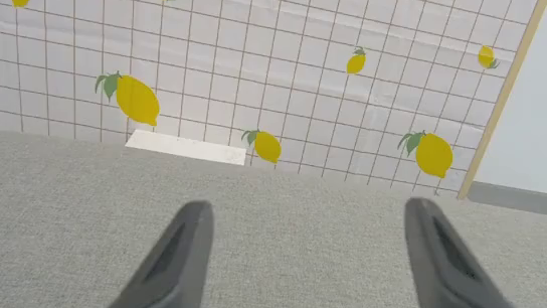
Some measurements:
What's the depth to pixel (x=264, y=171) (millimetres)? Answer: 457
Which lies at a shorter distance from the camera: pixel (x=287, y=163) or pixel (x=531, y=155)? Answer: pixel (x=287, y=163)
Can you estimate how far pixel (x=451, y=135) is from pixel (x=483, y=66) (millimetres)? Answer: 142
